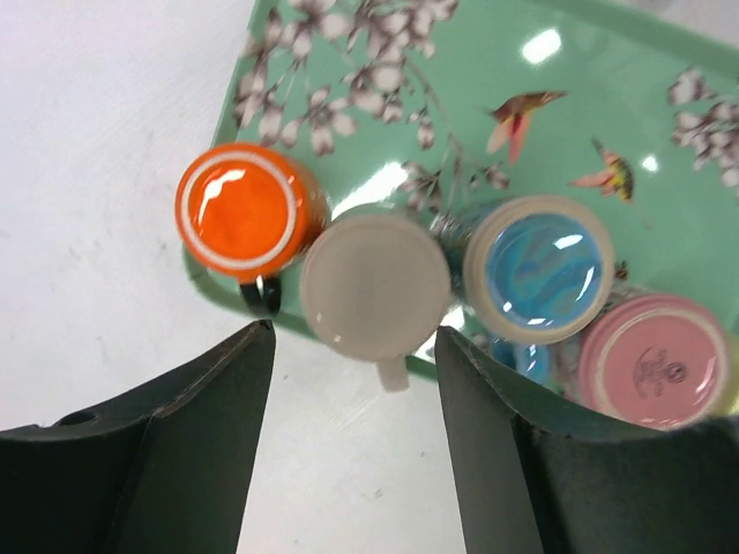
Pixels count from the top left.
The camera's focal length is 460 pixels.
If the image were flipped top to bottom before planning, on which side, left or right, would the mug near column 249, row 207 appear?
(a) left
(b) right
a
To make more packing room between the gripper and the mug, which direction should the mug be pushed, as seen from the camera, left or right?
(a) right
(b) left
b
